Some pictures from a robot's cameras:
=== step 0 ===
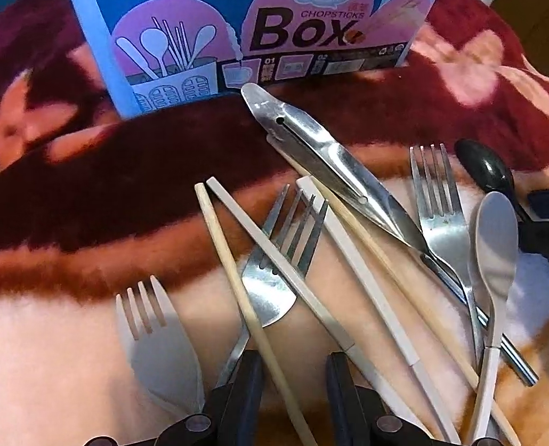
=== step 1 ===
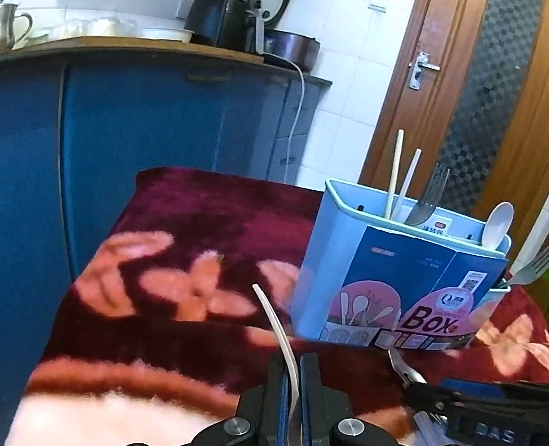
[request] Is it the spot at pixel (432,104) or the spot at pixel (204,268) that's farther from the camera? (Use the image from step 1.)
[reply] The spot at pixel (432,104).
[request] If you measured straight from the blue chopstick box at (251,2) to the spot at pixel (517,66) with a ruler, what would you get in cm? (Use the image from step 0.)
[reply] About 29.2 cm.
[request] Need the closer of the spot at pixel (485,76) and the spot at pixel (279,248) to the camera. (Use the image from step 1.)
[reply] The spot at pixel (279,248).
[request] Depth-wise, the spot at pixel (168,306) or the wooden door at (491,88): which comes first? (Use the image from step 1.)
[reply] The spot at pixel (168,306).
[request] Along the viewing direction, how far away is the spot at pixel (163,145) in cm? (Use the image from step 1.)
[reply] About 67.4 cm.
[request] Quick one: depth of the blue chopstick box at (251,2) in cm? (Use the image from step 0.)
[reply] About 11.2 cm.
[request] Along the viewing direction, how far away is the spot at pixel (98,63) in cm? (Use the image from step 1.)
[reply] About 42.9 cm.
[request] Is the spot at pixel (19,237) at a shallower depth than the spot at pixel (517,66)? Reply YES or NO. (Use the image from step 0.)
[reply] YES.
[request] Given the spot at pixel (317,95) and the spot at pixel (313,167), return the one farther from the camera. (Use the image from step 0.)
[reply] The spot at pixel (317,95).
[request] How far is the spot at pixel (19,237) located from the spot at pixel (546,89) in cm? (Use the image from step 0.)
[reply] About 39.9 cm.
